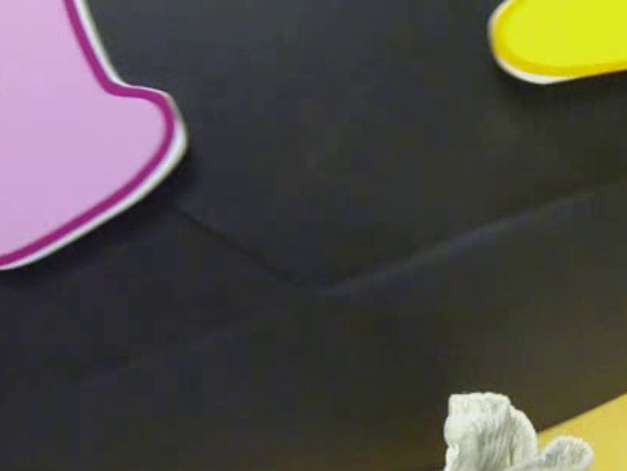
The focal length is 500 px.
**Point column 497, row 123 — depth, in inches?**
9.6 in

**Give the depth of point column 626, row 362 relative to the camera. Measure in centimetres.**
30.7 cm

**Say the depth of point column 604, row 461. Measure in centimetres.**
26.1 cm

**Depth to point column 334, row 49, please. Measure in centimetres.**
22.7 cm

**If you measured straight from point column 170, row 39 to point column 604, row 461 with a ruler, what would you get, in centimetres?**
40.2 cm

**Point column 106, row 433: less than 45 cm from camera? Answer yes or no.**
yes

